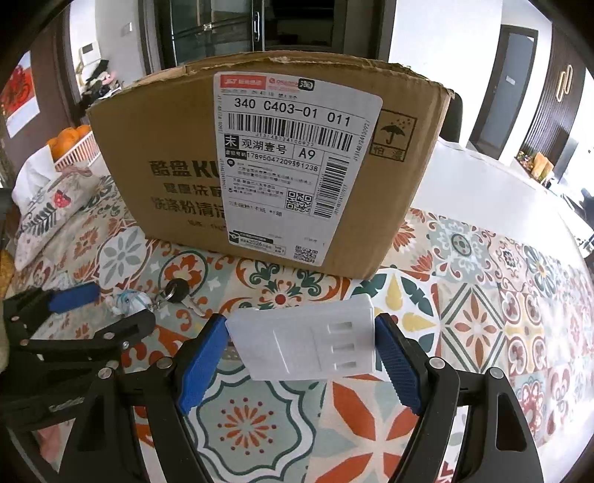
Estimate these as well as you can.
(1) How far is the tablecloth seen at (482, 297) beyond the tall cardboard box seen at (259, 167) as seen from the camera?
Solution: 0.063 m
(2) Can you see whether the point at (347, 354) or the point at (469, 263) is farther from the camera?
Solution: The point at (469, 263)
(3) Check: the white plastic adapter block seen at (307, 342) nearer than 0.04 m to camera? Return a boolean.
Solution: False
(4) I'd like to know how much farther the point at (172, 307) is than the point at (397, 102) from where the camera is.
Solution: 0.096 m
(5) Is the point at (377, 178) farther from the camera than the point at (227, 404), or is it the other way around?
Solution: The point at (227, 404)
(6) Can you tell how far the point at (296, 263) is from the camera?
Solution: 0.181 m
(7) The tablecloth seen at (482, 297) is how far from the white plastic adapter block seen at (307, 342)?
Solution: 0.195 m
